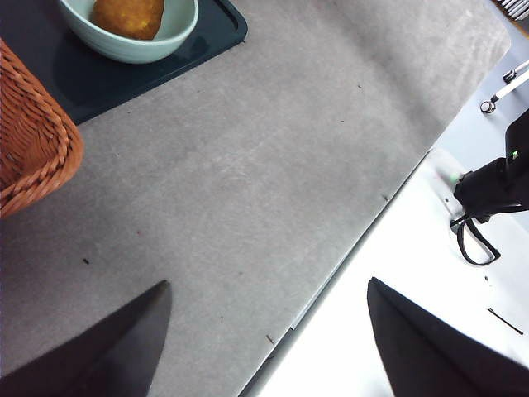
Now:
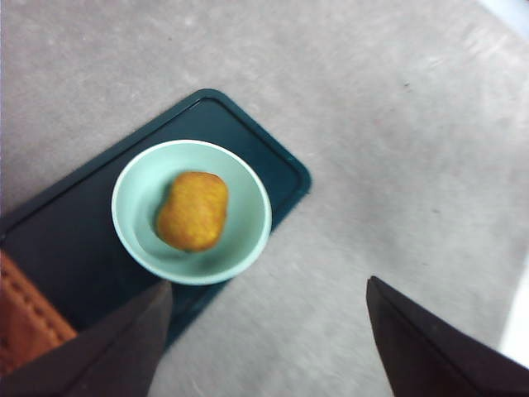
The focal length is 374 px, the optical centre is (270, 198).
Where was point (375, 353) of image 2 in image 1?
[284, 169]
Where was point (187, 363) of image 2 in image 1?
[108, 131]
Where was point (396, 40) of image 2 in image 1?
out of view
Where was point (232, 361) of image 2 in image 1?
[151, 141]
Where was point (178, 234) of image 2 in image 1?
[110, 15]
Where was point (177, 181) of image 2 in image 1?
out of view
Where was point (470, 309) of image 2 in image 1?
[375, 162]
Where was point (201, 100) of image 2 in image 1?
out of view
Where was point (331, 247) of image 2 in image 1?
[258, 87]
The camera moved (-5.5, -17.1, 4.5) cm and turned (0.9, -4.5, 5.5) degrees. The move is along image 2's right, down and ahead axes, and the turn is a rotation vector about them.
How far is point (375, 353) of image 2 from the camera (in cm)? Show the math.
In image 1: (284, 169)
Lens distortion: small
Corrected for the turn = (284, 169) rotated by (-0.9, 4.5, -5.5) degrees = (311, 172)
Disparity in y = 172 - 353 = -181 px
Pixels from centre = 172 - 198 = -26 px
Depth = (focal length * move down - pixels from centre * move ahead) / disparity = (374 * (-17.1) - (-26) * 4.5) / (-181) = (-6395.4 - (-117)) / (-181) = -6278.4 / (-181) = 34.7 cm
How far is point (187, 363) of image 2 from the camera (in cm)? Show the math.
In image 1: (108, 131)
Lens distortion: small
Corrected for the turn = (108, 131) rotated by (-0.9, 4.5, -5.5) degrees = (137, 153)
Disparity in y = 153 - 363 = -210 px
Pixels from centre = 153 - 198 = -45 px
Depth = (focal length * move down - pixels from centre * move ahead) / disparity = (374 * (-17.1) - (-45) * 4.5) / (-210) = (-6395.4 - (-202.5)) / (-210) = -6192.9 / (-210) = 29.5 cm
